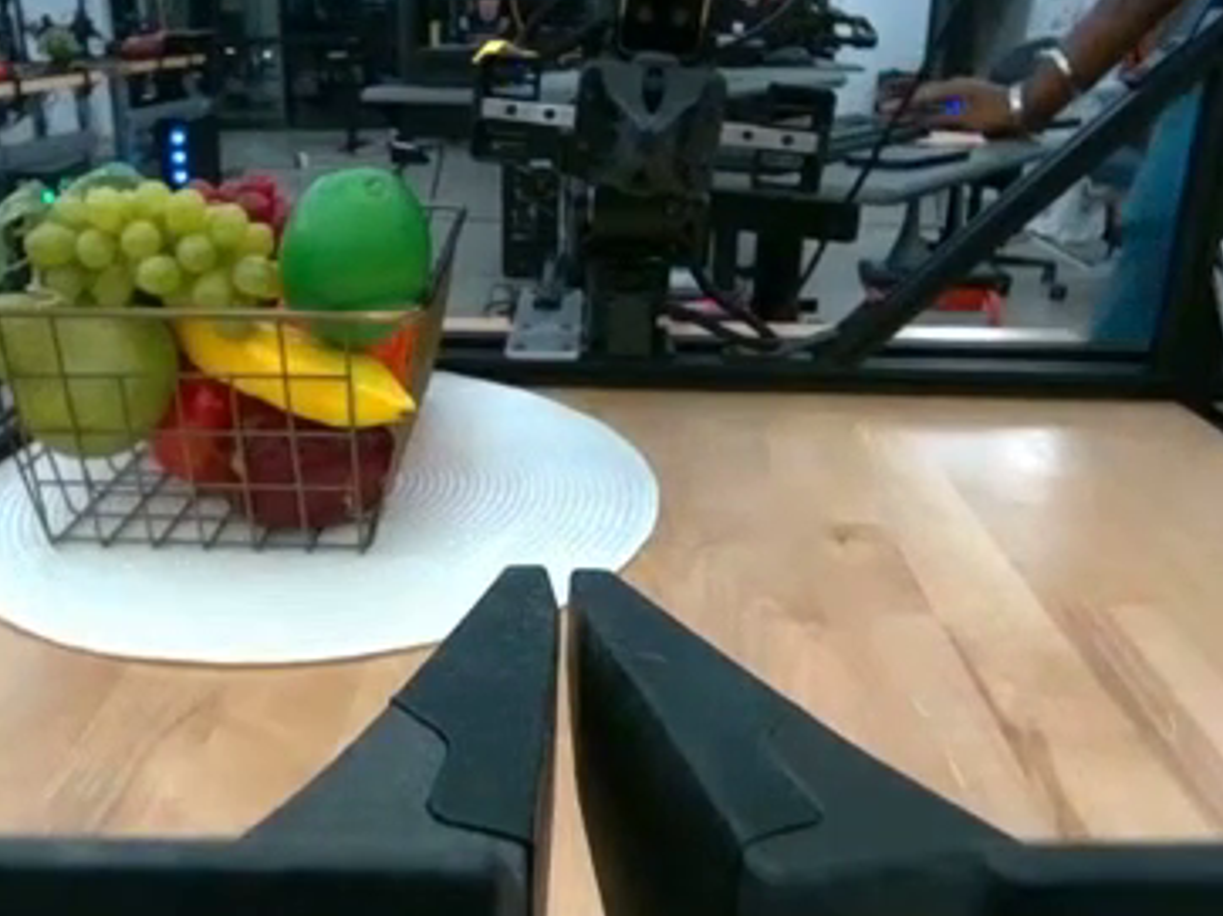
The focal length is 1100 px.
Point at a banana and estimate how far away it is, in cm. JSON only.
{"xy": [336, 387], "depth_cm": 48.3}
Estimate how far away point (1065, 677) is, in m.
0.415
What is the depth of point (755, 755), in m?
0.068
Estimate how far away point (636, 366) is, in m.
0.745
